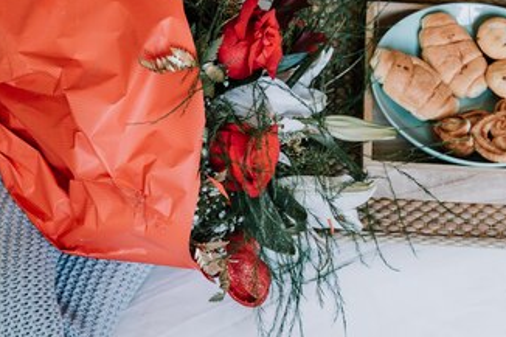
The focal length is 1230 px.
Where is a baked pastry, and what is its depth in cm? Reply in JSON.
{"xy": [413, 84], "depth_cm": 146.6}
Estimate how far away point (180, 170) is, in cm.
123.4
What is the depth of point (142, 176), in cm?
123.4
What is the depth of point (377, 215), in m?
1.451
